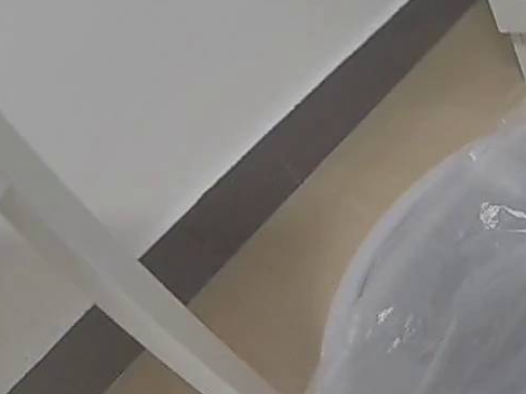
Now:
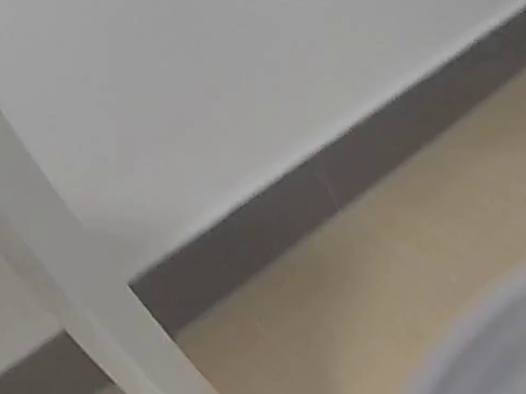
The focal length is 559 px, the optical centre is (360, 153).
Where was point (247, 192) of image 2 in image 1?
[214, 179]
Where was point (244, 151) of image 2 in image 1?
[205, 143]
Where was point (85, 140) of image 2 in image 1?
[63, 156]
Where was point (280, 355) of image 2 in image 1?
[267, 317]
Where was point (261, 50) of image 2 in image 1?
[205, 50]
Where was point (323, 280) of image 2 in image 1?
[295, 246]
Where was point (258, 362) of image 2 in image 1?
[249, 326]
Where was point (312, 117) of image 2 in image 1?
[261, 102]
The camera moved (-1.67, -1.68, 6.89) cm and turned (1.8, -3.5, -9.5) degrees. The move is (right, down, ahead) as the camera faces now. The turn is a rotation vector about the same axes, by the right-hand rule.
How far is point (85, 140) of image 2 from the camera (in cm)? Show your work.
Same point in image 1: (63, 156)
Lens distortion: too large to triangulate
Estimated depth ≈ 50.1 cm
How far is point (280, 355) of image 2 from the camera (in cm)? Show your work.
Same point in image 1: (267, 317)
Lens distortion: too large to triangulate
Estimated depth ≈ 53.3 cm
